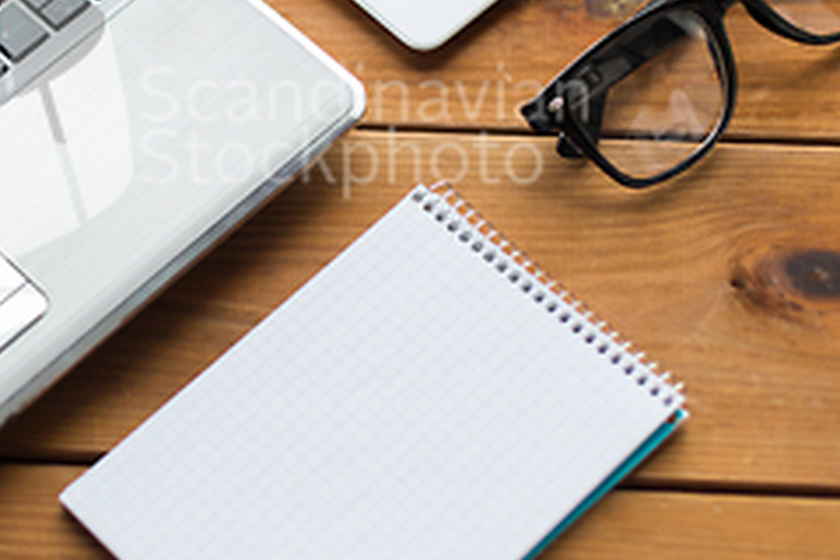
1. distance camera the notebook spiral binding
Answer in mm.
630 mm
